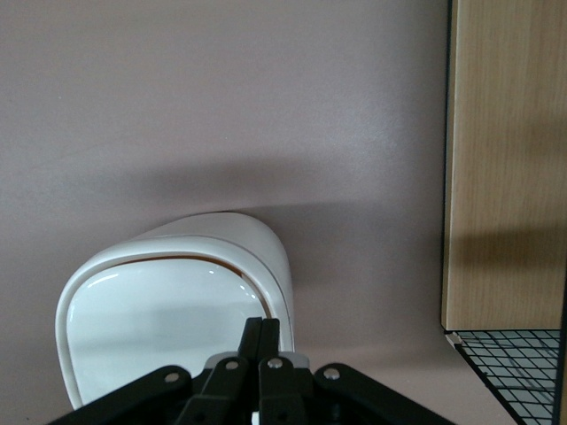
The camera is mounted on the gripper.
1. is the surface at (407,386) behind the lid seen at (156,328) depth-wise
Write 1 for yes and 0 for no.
1
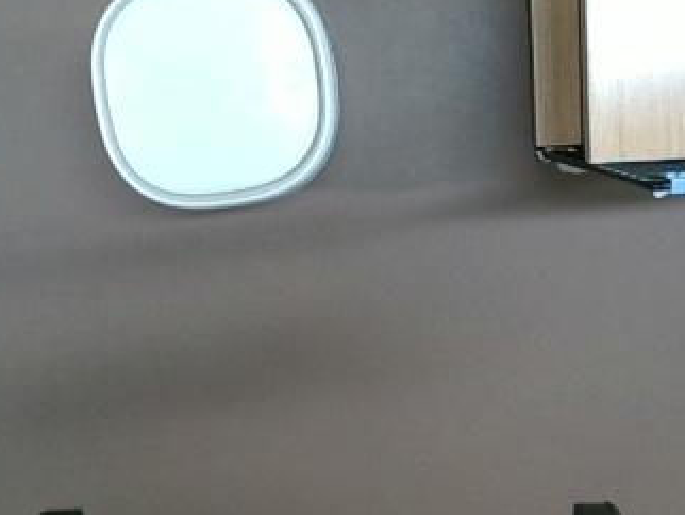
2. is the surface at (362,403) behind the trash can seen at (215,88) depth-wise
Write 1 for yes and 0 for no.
1
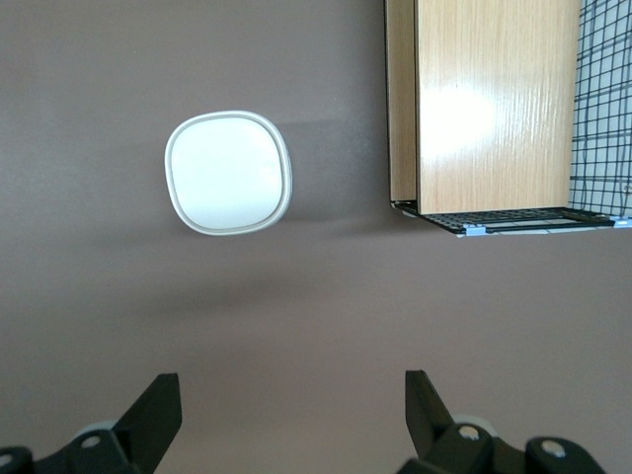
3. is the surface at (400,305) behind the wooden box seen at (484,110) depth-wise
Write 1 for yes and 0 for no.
1
